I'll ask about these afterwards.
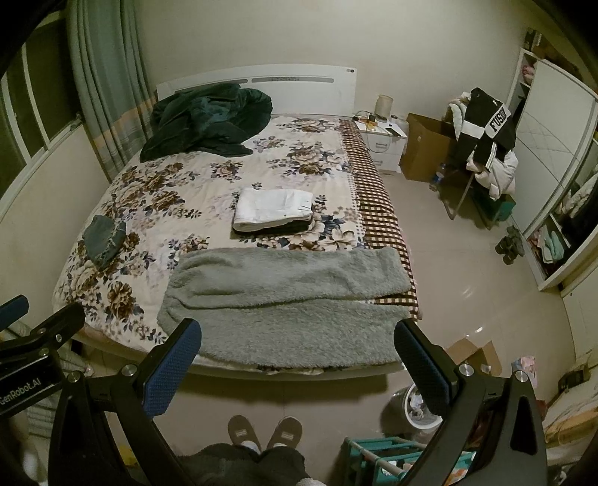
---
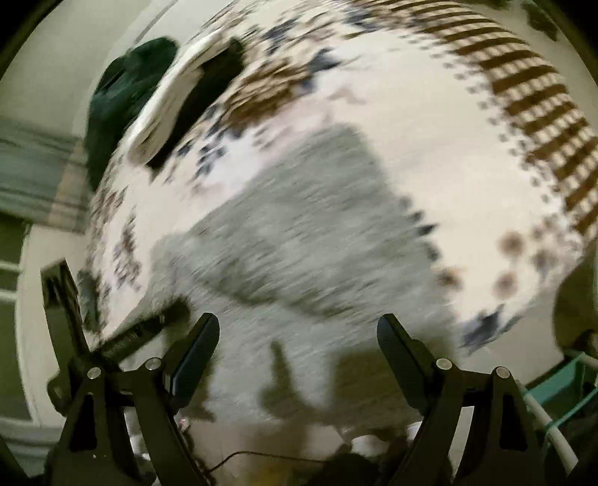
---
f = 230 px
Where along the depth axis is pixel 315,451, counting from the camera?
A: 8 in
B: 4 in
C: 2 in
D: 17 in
B
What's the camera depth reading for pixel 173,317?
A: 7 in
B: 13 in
A
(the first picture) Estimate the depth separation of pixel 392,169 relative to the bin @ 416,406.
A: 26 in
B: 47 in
B
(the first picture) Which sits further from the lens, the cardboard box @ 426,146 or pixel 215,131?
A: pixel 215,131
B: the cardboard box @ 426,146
B
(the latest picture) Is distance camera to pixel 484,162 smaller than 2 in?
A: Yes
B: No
B
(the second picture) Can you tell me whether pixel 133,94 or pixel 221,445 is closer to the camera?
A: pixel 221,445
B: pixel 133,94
A
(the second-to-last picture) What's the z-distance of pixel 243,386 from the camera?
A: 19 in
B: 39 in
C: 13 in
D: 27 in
B
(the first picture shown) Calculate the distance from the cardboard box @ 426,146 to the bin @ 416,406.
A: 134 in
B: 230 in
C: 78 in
C
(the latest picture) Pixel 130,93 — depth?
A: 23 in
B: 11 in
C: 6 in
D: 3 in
A
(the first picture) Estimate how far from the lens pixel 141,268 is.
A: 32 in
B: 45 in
A
